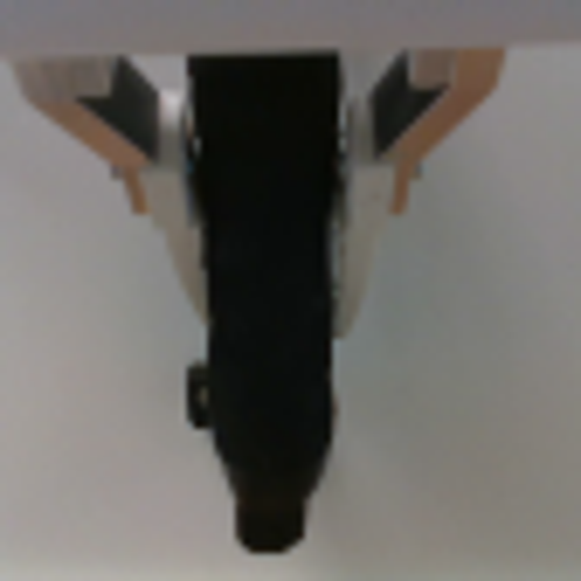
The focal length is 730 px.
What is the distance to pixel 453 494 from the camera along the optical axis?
0.304 metres

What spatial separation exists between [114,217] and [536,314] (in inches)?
6.82

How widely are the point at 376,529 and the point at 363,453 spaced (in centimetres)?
3.5

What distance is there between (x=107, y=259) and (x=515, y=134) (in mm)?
167

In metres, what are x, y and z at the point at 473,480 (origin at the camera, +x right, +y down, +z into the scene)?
(0.073, 0.079, 0.303)

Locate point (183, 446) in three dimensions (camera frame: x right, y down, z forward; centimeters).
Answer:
(-4.5, 6.1, 28.9)

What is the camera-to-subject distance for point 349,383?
294 mm

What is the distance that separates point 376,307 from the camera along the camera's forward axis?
293 millimetres

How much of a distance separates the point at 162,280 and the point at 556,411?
171mm

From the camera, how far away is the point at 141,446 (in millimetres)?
288

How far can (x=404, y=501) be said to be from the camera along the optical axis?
304mm

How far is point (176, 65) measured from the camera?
297mm

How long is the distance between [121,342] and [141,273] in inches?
1.13

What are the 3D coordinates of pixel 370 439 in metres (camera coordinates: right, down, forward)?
(0.030, 0.060, 0.297)

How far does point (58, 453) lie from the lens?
0.948 ft

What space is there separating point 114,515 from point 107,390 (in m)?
0.050

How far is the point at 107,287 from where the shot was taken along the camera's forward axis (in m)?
0.285

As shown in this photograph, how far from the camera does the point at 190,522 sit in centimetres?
29.5
